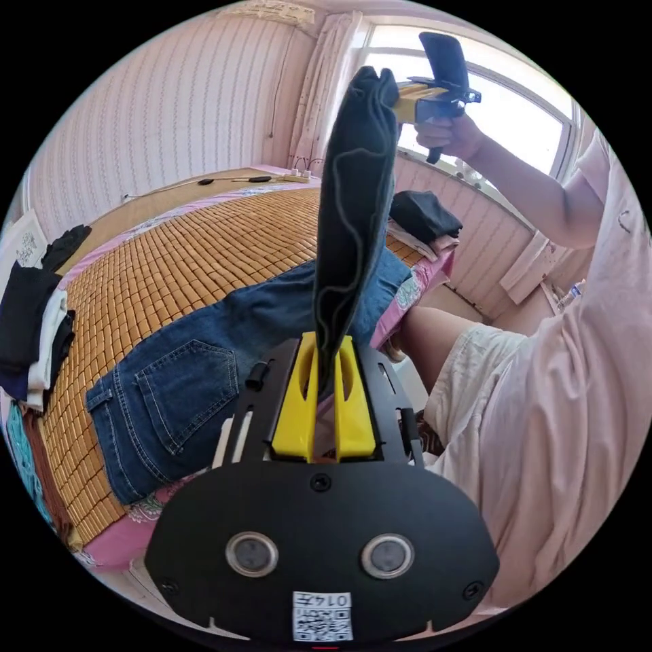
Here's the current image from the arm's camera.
| point (359, 500) distance from viewpoint (millimeters) | 40 |
| closest between point (228, 384) and point (466, 226) | point (228, 384) |
| point (248, 170) distance from lens (millimeters) | 1201 |
| point (307, 180) distance to camera (millimeters) | 1041 |
| point (467, 198) depth (from camera) (millimeters) | 1005 |
| range to point (297, 188) (millimeters) | 921 |
